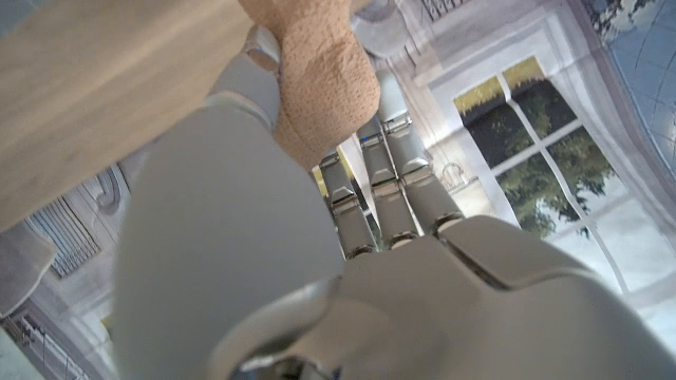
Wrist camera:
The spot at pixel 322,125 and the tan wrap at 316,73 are two centimetres apart.
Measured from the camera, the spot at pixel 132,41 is twenty-five centimetres away.
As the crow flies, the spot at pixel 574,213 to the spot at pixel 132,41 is sixty-one centimetres.
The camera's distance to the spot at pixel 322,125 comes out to eleven centimetres.
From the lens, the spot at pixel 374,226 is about forty centimetres away.
